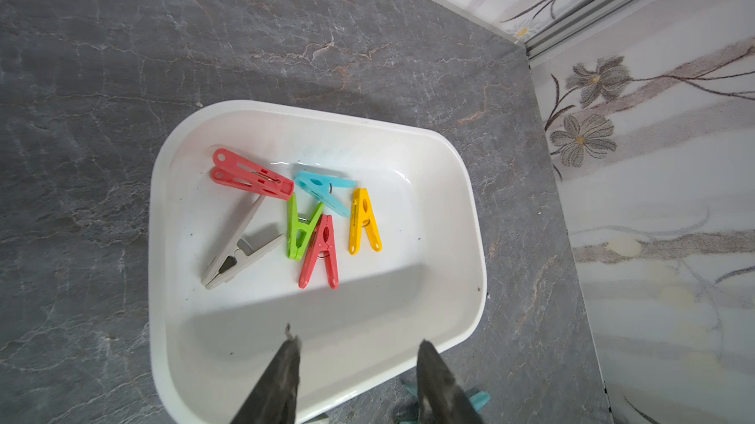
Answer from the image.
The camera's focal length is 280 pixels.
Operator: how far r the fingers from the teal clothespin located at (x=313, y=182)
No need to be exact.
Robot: ~154 millimetres
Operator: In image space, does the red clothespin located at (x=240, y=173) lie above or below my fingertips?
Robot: Above
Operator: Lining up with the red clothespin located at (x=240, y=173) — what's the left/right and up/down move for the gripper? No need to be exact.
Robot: Left by 74 millimetres, up by 15 millimetres
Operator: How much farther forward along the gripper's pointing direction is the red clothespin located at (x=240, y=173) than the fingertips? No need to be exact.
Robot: ~106 millimetres
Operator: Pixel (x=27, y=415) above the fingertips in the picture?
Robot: No
